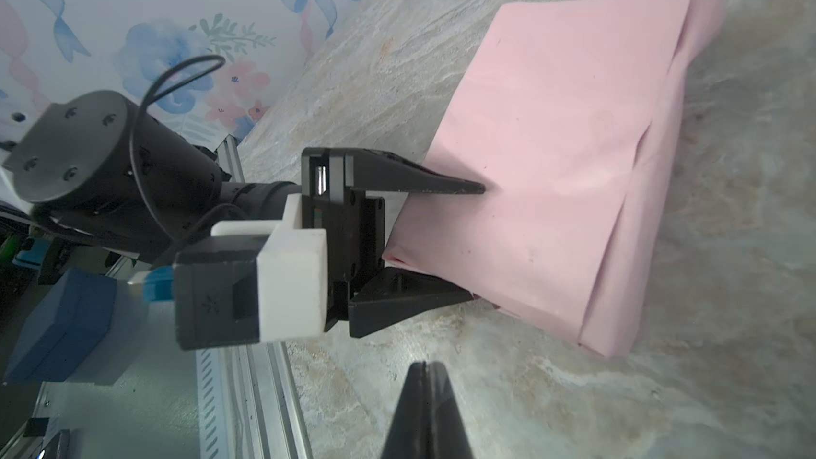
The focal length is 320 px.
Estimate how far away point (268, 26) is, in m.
0.624
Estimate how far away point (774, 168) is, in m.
0.190
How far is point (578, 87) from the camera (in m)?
0.190
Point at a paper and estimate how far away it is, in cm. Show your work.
Pixel: (560, 126)
Endpoints: (459, 84), (669, 176)
Span in the image = √((669 - 459)² + (176 - 84)²) = 229 px
Actual span ≈ 14.3 cm
Distance from the camera = focal length × actual span / span in the image = 320 × 14.3 / 229 = 20.0 cm
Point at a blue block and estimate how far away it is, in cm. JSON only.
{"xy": [64, 328], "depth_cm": 52.8}
